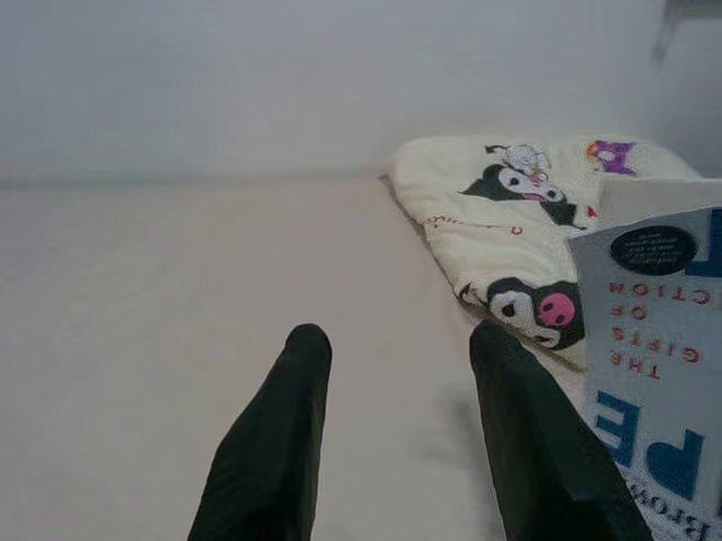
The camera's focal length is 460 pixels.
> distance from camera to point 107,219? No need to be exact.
That's 78 cm.
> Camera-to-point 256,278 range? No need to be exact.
It's about 65 cm away.
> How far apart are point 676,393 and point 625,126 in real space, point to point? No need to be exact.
Around 87 cm, point to point.
